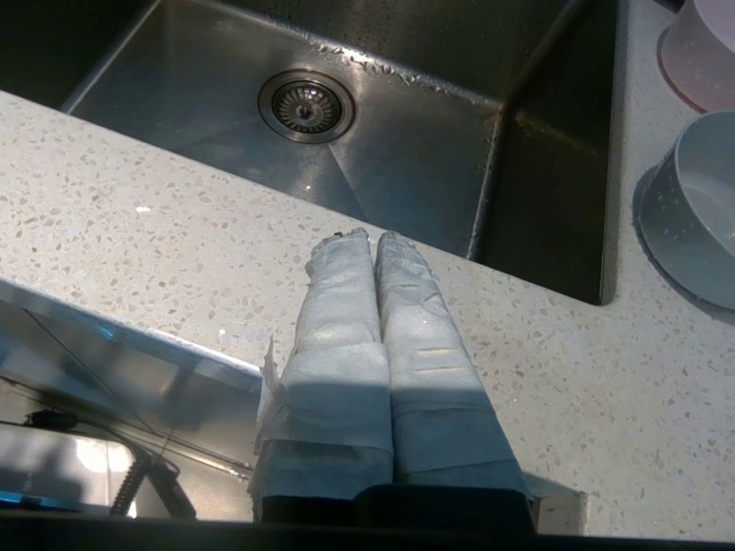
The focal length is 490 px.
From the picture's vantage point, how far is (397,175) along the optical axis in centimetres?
61.1

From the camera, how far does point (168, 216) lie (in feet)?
0.82

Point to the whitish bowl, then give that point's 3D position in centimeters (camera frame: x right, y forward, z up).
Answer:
(730, 211), at (22.7, 33.2, 4.0)

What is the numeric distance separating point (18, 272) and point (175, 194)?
8.4cm

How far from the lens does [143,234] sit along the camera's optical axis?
0.797 feet

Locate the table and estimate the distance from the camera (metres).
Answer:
[59, 191], 0.245 metres

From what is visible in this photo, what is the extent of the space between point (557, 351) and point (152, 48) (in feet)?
1.98

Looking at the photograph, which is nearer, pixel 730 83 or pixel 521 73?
pixel 730 83

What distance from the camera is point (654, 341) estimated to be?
277mm

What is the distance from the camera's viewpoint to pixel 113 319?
219 mm

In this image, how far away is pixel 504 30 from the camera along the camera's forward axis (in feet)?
1.94

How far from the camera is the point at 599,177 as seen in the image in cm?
37.0

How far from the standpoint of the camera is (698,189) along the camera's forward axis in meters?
0.34

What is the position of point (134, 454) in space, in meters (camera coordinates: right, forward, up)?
(-0.382, 0.773, -0.293)

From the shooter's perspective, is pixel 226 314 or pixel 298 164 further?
pixel 298 164

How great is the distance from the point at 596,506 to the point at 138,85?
61.7 centimetres

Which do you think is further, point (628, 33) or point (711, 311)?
point (628, 33)

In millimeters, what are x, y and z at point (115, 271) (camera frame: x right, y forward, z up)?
(-123, 230, 2)

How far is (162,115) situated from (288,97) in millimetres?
156
